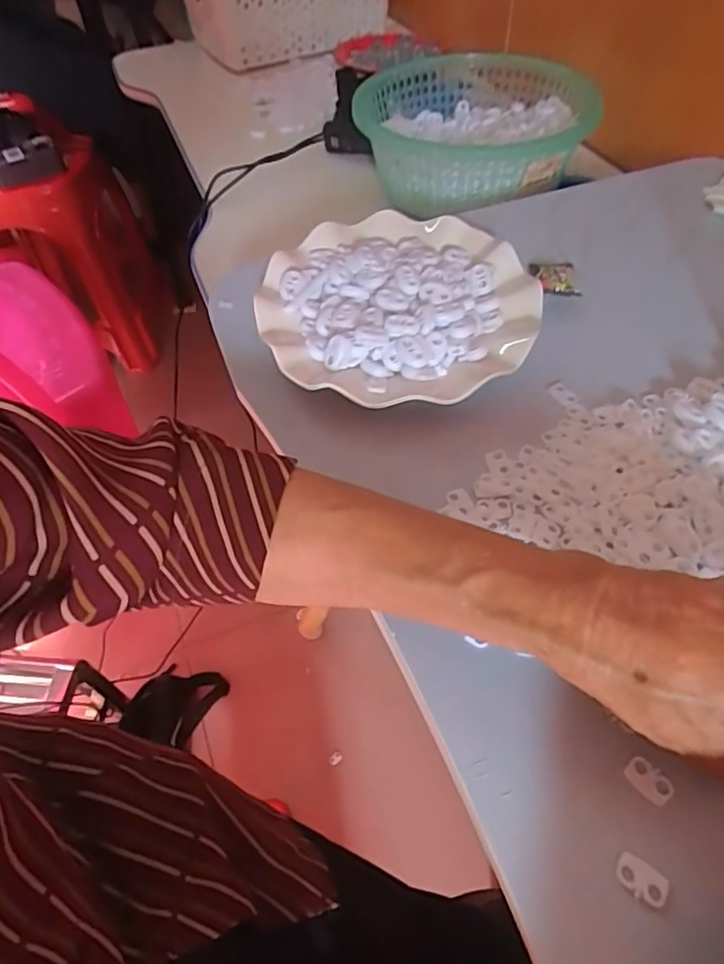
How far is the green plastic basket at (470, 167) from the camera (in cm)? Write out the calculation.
Opposite edges: (371, 151), (602, 94)
True size ≈ 22.7 cm
Apparent size = √((602 - 371)² + (151 - 94)²) = 238 px
Focal length ≈ 590 px
Distance = focal length · true size / apparent size = 590 · 22.7 / 238 = 56.3 cm
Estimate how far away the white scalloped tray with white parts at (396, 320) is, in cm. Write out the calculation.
Opposite edges: (253, 308), (542, 308)
True size ≈ 18.8 cm
Apparent size = 542 - 253 = 289 px
Distance = focal length · true size / apparent size = 590 · 18.8 / 289 = 38.4 cm
